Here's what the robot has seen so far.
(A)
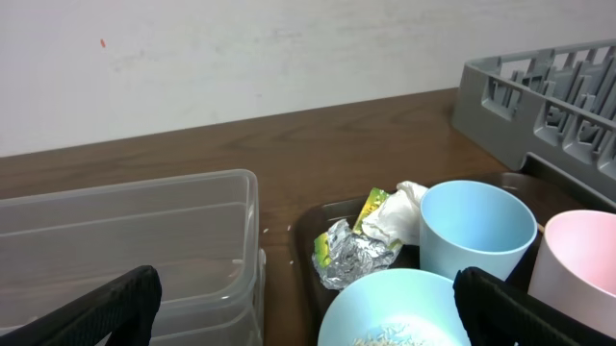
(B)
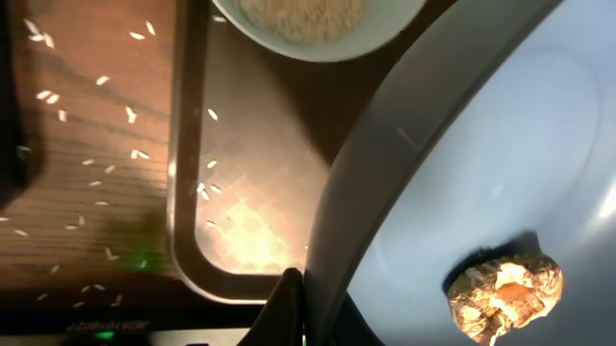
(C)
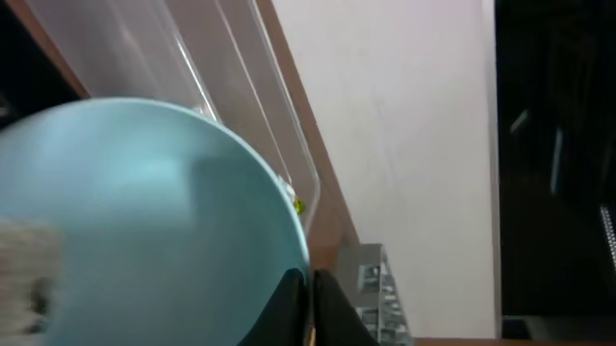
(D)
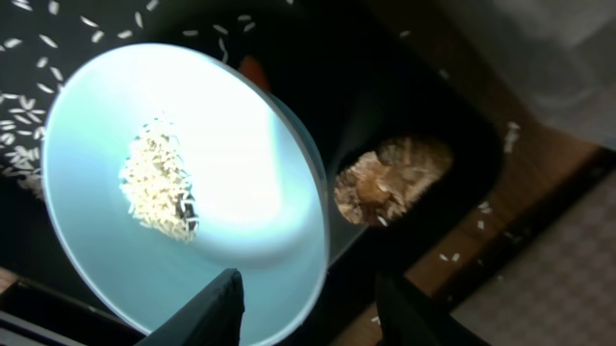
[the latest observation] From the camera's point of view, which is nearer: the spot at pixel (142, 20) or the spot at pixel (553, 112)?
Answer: Looks like the spot at pixel (142, 20).
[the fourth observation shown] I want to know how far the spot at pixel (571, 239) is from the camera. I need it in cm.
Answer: Maybe 20.4 cm.
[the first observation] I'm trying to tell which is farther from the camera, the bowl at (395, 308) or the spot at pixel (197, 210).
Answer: My answer is the spot at pixel (197, 210).
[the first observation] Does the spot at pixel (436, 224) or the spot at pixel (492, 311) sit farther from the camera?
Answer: The spot at pixel (436, 224) is further.
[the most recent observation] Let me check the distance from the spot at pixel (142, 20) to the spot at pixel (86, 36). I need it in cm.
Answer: Looks like 2.8 cm.
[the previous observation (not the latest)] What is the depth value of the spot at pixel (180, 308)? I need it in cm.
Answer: I'd say 12.7 cm.
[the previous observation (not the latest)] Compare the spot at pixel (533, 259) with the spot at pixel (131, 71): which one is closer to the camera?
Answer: I'd say the spot at pixel (131, 71).
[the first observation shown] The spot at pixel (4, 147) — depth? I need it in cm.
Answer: Its depth is about 54.9 cm.
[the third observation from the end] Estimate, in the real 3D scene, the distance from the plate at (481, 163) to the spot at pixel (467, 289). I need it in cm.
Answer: It comes to 6.5 cm.
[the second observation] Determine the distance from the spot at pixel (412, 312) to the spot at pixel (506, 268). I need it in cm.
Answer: Best guess: 5.2 cm.
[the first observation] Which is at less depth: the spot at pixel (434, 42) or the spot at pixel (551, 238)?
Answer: The spot at pixel (551, 238) sits closer.
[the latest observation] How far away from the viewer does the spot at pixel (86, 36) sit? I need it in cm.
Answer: The camera is 14.6 cm from the spot at pixel (86, 36).
